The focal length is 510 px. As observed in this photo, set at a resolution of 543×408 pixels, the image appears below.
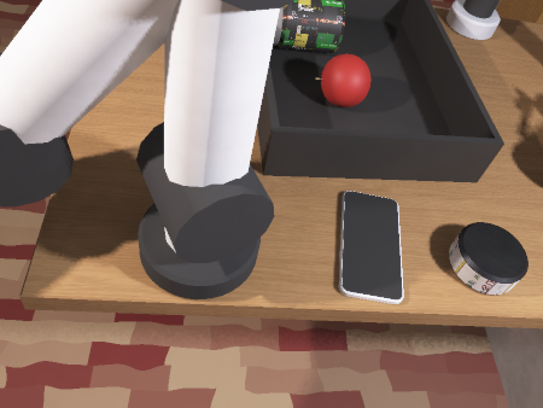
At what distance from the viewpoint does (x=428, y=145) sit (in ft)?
2.049

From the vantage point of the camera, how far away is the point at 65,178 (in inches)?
18.90

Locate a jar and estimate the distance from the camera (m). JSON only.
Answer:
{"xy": [311, 23], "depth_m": 0.755}

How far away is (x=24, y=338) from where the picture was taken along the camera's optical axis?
1.155 meters

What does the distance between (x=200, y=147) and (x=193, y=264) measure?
0.156 m

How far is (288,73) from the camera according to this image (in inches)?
30.55

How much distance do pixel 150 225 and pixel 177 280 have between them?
70mm

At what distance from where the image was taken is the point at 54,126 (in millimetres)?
416

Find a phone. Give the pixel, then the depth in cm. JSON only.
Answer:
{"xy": [371, 249], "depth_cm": 58.2}

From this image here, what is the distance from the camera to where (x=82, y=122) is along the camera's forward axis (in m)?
0.648

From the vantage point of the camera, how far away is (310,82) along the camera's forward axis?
2.525 ft

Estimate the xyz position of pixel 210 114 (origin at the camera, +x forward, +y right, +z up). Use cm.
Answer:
(36.0, -4.2, 6.3)

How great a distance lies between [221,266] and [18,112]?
8.74 inches

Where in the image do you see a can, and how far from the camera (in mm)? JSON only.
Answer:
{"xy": [488, 258], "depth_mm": 565}

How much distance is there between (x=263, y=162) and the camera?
0.638 m

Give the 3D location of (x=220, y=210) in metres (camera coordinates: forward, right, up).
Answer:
(0.422, -0.042, -0.006)
